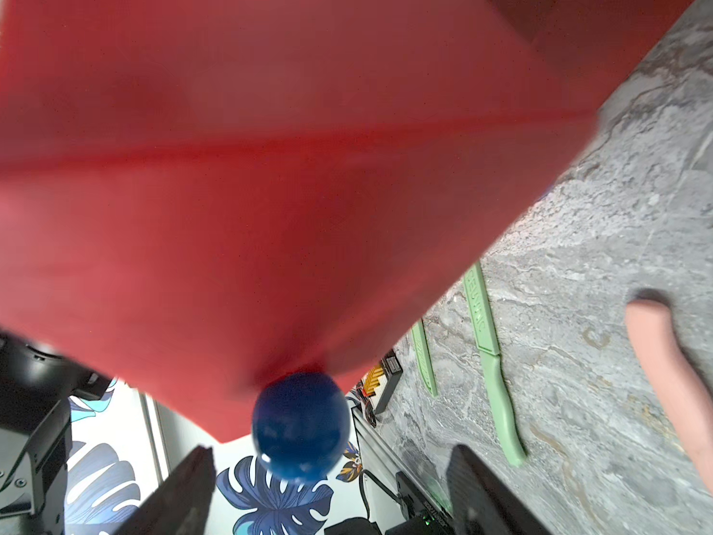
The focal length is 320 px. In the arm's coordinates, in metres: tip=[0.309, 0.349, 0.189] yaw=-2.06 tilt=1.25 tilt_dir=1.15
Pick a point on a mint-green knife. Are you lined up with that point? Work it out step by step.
Mint-green knife: pixel (476, 289)
Going straight down, the gripper lands at: (334, 466)
Error right in the picture ~ -0.130 m, ignoring height (the point only appears right of the landing spot because of the viewpoint)
Error up in the picture ~ -0.051 m, ignoring height (the point only appears above the landing spot because of the viewpoint)
Picture right, in the arm's axes = (cos(yaw), sin(yaw)) = (cos(-2.06), sin(-2.06)) = (-0.470, -0.883)
Picture up, in the arm's axes = (-sin(yaw), cos(yaw)) = (0.883, -0.470)
Move = error right * picture right + error up * picture up = -0.130 * (-0.470, -0.883) + (-0.051) * (0.883, -0.470) = (0.016, 0.139) m
New position = tip + move = (0.309, 0.349) + (0.016, 0.139) = (0.325, 0.488) m
Length of the move = sqrt(0.016**2 + 0.139**2) = 0.140 m
Lined up (within 0.02 m)? 0.140 >= 0.02, so no
